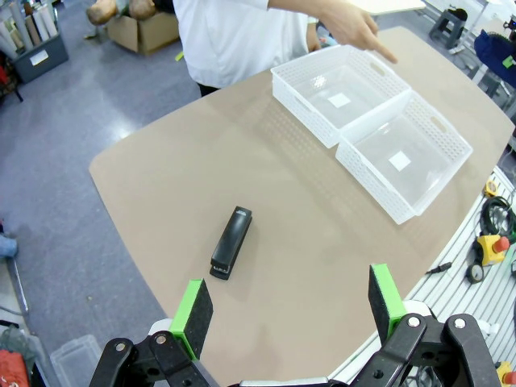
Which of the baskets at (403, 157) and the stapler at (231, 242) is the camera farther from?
The baskets

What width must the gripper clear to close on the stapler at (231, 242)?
About 3.4 cm

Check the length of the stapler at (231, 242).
About 11.9 cm

